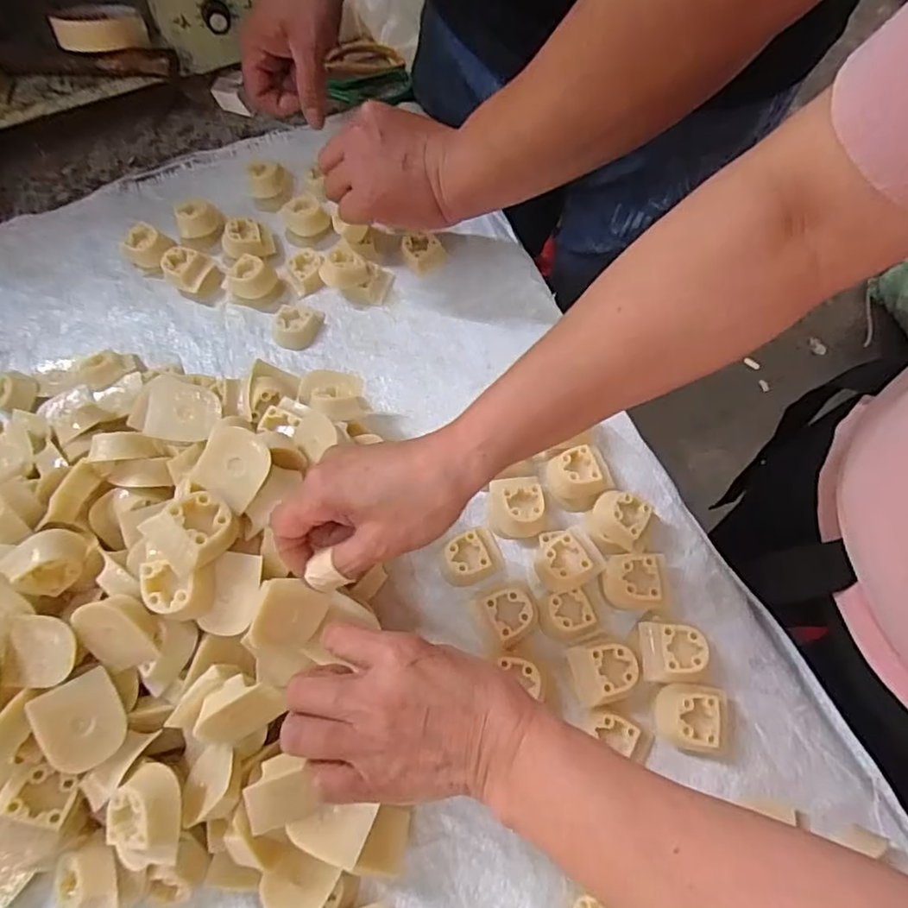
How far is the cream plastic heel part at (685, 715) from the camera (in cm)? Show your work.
Edge pixels: (653, 719), (726, 719)
Actual size ≈ 4.8 cm
Apparent size = 726 - 653 = 73 px
Focal length ≈ 590 px
Distance = focal length × actual size / apparent size = 590 × 4.8 / 73 = 38.8 cm
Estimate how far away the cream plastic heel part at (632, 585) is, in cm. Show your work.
Edge pixels: (601, 582), (663, 582)
Actual size ≈ 4.5 cm
Apparent size = 663 - 601 = 62 px
Distance = focal length × actual size / apparent size = 590 × 4.5 / 62 = 42.8 cm
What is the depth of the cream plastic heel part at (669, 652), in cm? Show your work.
Edge pixels: (639, 651), (710, 651)
Actual size ≈ 4.9 cm
Apparent size = 710 - 639 = 71 px
Distance = focal length × actual size / apparent size = 590 × 4.9 / 71 = 40.7 cm
